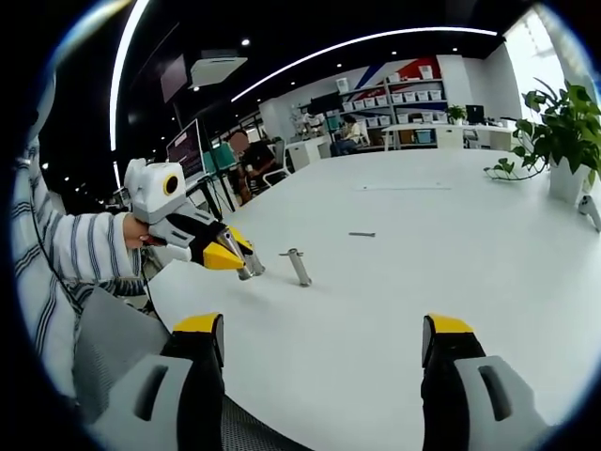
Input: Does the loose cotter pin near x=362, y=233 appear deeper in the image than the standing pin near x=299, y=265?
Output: Yes
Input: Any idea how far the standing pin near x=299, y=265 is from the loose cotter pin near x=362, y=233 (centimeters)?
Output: They're about 15.4 cm apart.
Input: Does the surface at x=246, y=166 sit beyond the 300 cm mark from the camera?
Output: No
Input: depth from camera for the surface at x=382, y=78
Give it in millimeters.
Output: The surface at x=382, y=78 sits about 4041 mm away.
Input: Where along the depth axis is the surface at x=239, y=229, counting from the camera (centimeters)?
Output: 55.9 cm or so.
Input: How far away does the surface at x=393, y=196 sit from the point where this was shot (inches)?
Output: The surface at x=393, y=196 sits about 18.7 in away.
